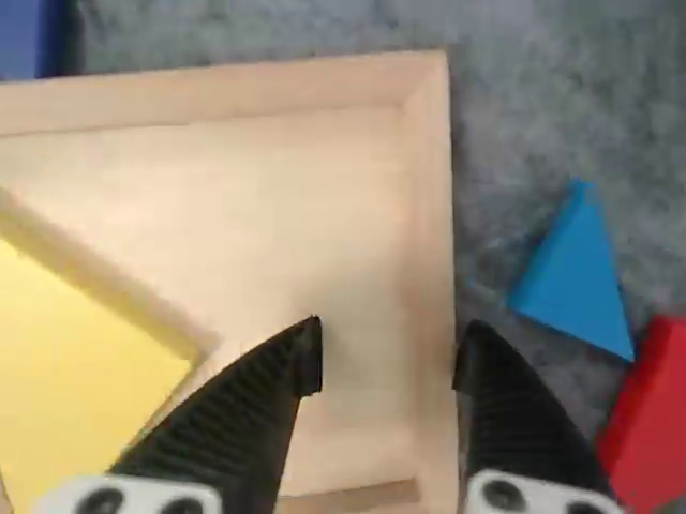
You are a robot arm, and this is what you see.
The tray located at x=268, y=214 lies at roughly 12.4 centimetres from the camera.
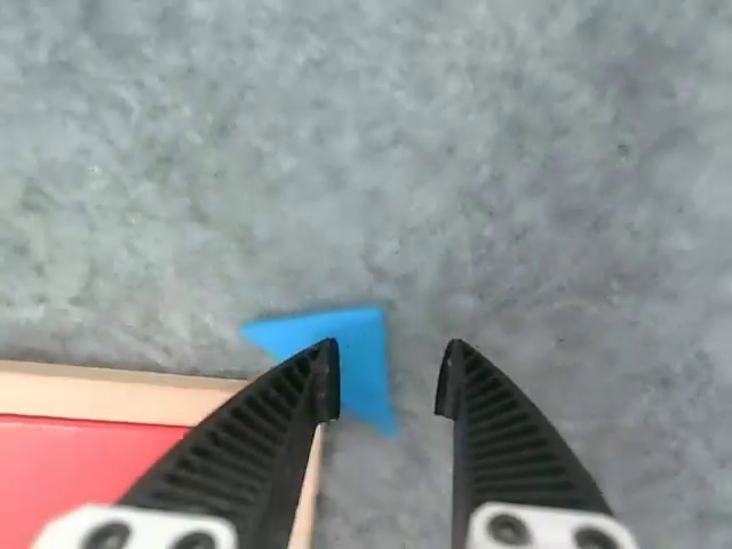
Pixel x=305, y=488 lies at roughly 13.7 centimetres from the camera.
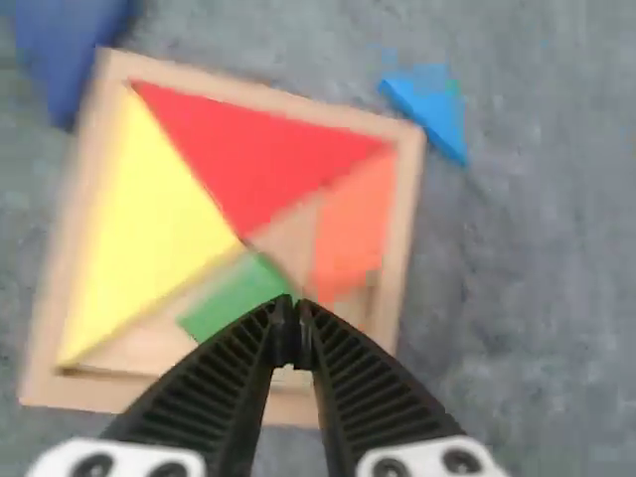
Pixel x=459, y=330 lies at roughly 18.7 centimetres from the camera.
